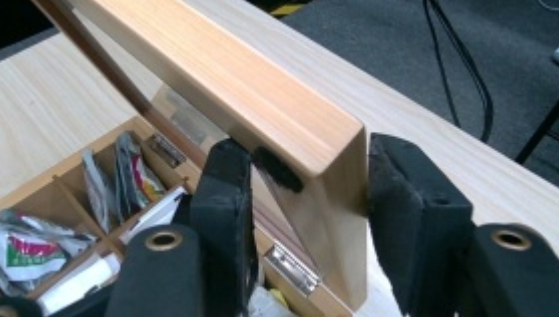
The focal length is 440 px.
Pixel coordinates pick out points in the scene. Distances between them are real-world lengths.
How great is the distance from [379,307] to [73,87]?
0.39 metres

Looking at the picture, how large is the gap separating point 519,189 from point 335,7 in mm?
1365

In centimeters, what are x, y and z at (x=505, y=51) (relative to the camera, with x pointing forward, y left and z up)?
(151.8, -79.3, 37.6)

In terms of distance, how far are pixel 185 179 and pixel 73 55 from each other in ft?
0.96

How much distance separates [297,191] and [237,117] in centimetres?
2.0

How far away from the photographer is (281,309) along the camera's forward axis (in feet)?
0.96

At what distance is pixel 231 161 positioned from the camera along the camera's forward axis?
88 mm

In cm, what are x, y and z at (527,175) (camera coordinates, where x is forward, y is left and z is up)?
(42.9, -24.3, -1.6)

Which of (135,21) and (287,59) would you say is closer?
(135,21)

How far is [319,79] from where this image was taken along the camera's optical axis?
1.642 feet

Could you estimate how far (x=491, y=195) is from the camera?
1.355 ft

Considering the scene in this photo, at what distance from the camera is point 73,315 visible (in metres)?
0.06

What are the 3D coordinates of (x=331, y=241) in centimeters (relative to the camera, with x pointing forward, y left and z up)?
(10.9, -1.3, -2.0)

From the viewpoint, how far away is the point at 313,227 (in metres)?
0.10

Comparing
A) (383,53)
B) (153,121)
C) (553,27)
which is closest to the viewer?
(153,121)

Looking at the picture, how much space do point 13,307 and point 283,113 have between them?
0.05 m

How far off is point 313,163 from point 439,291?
1.32 inches

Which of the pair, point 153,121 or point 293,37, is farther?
point 293,37

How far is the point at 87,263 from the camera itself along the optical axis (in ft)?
0.94

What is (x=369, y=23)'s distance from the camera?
1.59m

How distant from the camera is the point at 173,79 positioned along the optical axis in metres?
0.10

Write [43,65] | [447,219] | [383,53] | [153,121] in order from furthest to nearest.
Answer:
[383,53], [43,65], [153,121], [447,219]

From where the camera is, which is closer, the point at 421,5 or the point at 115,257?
the point at 115,257
